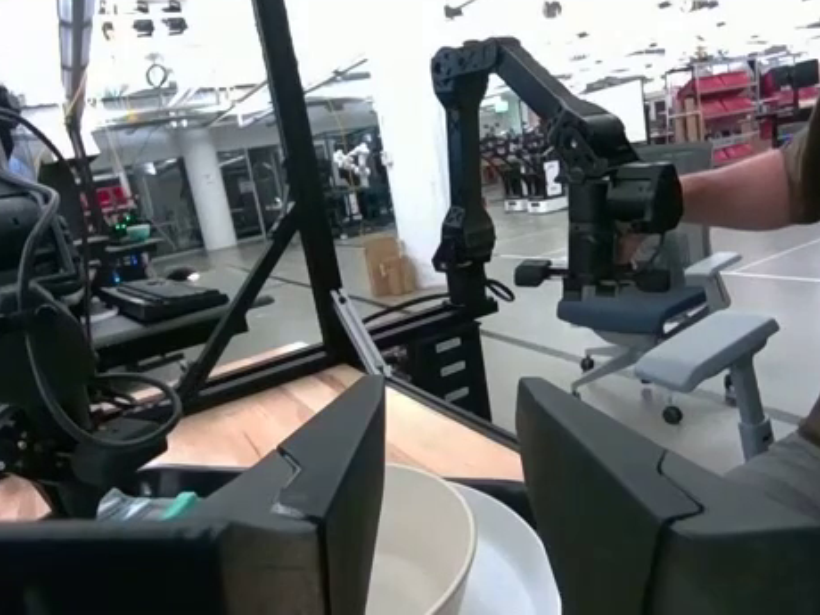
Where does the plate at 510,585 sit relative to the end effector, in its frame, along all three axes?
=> Right 5.7cm, down 22.6cm, forward 17.1cm
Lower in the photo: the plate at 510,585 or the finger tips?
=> The plate at 510,585
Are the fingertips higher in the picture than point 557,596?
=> Yes
